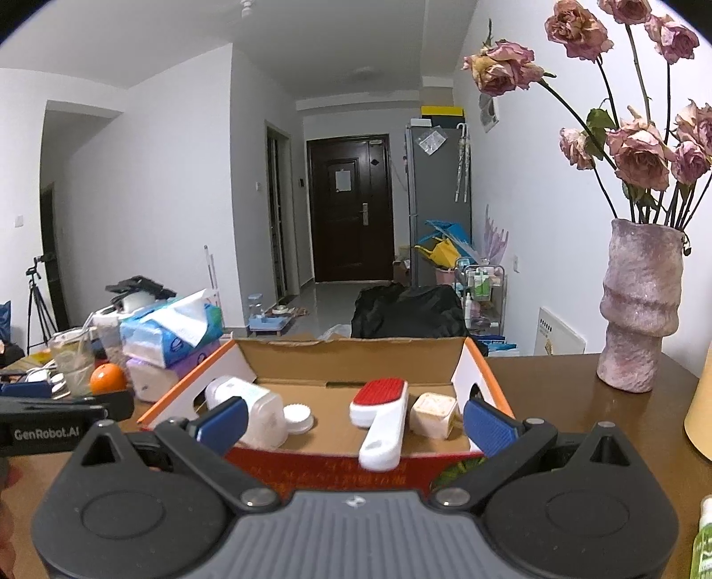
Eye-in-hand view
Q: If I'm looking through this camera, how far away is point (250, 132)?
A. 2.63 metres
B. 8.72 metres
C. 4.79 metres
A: A
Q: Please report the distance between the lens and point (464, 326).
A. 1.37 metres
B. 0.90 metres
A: A
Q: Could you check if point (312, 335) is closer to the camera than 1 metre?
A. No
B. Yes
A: A
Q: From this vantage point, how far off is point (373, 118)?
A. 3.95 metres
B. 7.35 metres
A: A
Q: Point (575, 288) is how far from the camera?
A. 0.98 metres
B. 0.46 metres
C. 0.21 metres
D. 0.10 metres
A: A
